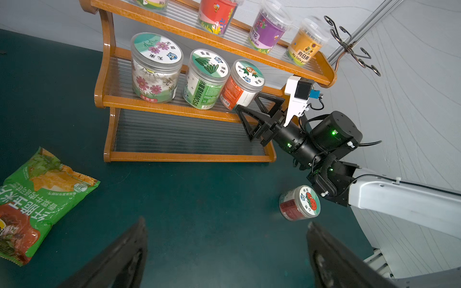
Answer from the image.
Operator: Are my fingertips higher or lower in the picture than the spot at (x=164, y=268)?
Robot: higher
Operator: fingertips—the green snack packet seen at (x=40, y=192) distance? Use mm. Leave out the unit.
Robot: 367
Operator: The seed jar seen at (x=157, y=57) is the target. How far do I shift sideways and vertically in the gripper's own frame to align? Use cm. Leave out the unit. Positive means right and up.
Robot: [-11.4, 8.0]
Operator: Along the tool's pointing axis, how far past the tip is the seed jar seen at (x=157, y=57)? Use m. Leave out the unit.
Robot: 0.228
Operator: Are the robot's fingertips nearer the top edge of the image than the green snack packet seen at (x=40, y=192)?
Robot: no
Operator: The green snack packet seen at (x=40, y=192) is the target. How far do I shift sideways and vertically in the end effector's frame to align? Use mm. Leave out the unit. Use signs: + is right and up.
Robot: [-318, -113]
